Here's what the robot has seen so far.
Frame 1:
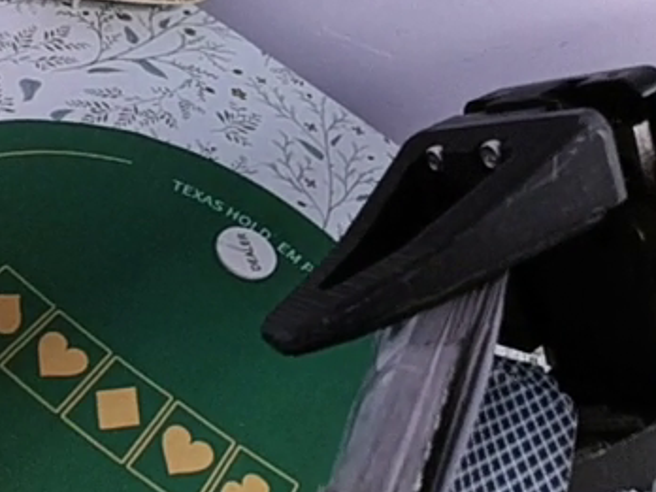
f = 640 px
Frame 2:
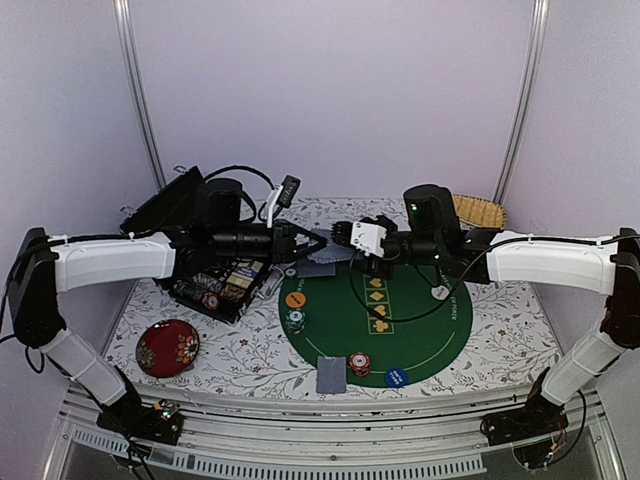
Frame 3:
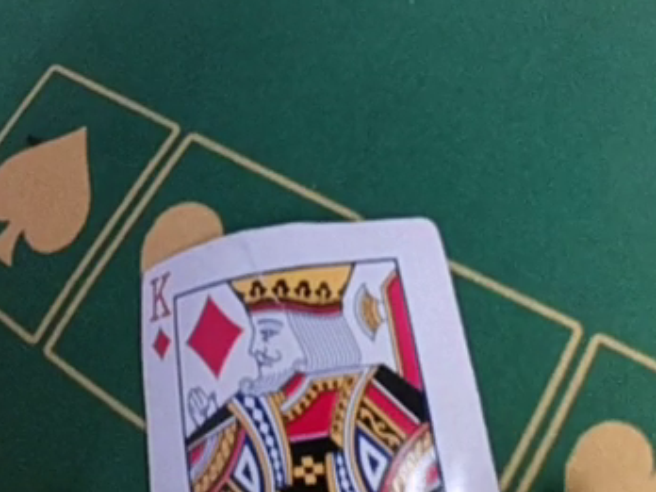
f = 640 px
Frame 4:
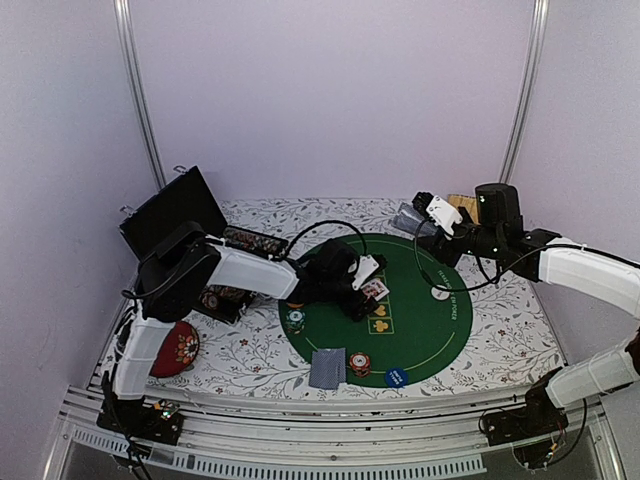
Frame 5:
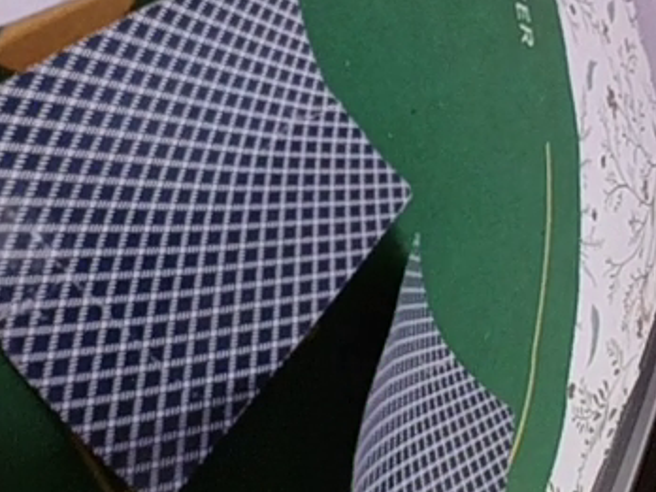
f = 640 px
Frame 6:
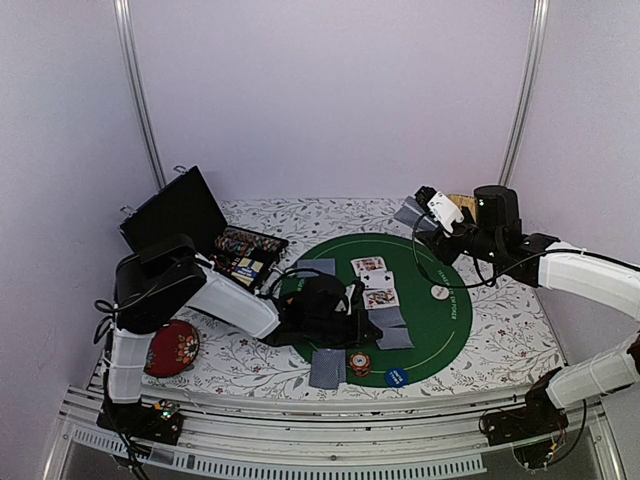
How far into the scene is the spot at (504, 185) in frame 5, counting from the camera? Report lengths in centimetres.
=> 19.7 cm
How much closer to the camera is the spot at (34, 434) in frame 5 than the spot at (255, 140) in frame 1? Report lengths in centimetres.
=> 49.4 cm
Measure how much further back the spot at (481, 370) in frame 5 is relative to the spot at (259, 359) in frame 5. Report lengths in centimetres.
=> 7.5 cm
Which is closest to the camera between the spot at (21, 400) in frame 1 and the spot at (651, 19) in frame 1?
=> the spot at (21, 400) in frame 1
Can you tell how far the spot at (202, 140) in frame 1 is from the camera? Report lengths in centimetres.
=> 53.9 cm
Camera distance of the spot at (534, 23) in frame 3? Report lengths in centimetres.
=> 13.3 cm
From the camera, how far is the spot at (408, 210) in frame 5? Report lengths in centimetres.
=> 15.4 cm
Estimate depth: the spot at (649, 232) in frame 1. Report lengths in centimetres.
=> 12.8 cm
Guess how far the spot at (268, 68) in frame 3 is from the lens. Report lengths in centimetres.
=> 13.6 cm
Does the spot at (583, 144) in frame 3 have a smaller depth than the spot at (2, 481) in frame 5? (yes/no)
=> no
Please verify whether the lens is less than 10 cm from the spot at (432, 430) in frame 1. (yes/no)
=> yes
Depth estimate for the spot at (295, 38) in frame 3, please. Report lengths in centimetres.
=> 13.8 cm
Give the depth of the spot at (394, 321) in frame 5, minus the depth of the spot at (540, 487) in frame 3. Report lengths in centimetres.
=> 3.6 cm
